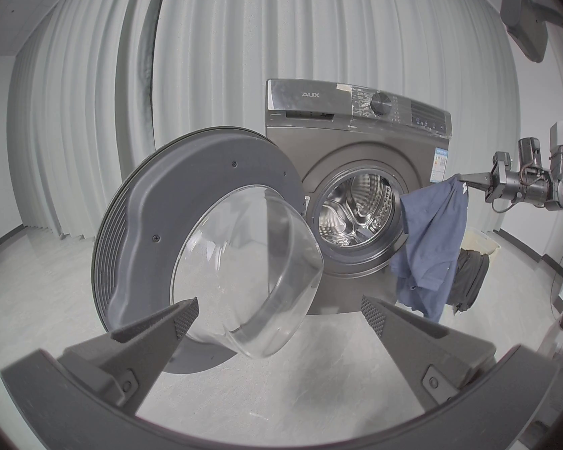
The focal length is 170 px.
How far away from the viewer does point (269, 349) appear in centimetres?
23.6

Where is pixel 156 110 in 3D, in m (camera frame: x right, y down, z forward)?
(-0.743, -0.669, 0.758)

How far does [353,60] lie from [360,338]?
1.44m

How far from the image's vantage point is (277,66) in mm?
737

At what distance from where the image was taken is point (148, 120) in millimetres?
780

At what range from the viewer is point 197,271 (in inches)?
7.62

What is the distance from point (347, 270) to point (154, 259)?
60.1cm

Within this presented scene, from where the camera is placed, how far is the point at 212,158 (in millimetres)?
185

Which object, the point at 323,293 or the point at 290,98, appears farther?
the point at 323,293

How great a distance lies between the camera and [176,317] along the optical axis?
0.248 ft

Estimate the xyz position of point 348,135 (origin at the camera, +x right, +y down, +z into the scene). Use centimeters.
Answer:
(17.7, -23.3, 40.9)

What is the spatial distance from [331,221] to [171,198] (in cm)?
78.7

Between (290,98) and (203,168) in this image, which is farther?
(290,98)

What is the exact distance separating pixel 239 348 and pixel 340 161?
0.47 m

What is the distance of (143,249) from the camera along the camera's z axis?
142 mm

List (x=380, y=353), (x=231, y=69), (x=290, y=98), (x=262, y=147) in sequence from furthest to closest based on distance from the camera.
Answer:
(x=231, y=69), (x=380, y=353), (x=290, y=98), (x=262, y=147)

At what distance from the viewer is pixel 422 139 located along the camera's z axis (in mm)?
403

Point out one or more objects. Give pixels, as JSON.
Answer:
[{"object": "dark garment", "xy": [467, 277]}]
